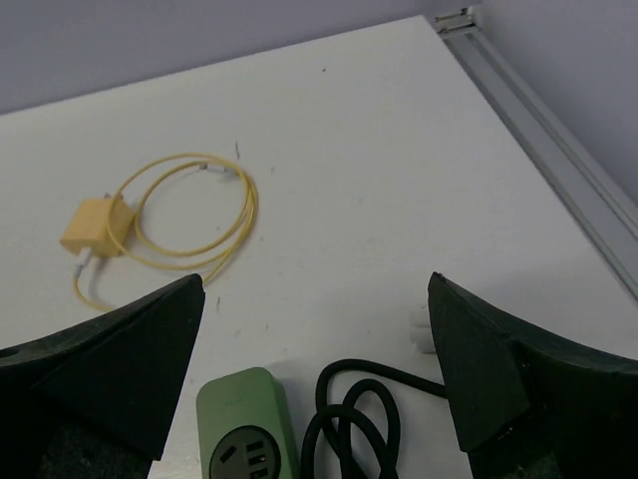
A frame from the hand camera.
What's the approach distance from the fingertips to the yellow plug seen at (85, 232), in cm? 11.7 centimeters
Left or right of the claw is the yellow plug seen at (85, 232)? left
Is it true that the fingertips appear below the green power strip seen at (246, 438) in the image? no
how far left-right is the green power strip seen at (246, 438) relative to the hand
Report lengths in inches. 1.4 inches to the left
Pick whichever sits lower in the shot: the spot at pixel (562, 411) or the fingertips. the spot at pixel (562, 411)
